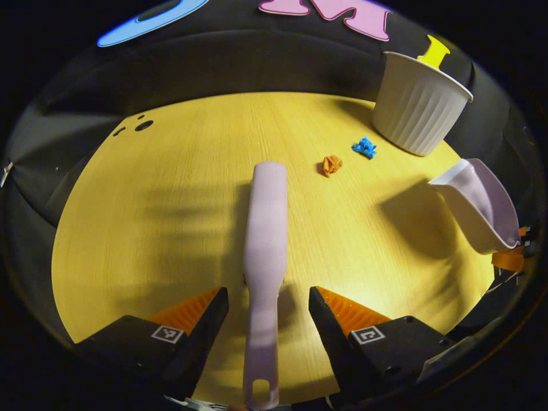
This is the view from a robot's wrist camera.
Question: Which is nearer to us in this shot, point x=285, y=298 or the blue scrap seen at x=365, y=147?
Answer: Point x=285, y=298

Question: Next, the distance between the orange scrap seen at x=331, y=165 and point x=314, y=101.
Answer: 292 millimetres

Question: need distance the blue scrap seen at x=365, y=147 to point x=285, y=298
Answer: 294 millimetres

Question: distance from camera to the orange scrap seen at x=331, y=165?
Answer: 246 millimetres

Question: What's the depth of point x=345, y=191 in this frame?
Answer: 242 millimetres

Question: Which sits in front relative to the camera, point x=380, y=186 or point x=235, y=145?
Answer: Point x=380, y=186

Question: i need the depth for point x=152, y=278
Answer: 158 millimetres

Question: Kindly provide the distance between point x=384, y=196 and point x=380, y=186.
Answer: 23 millimetres

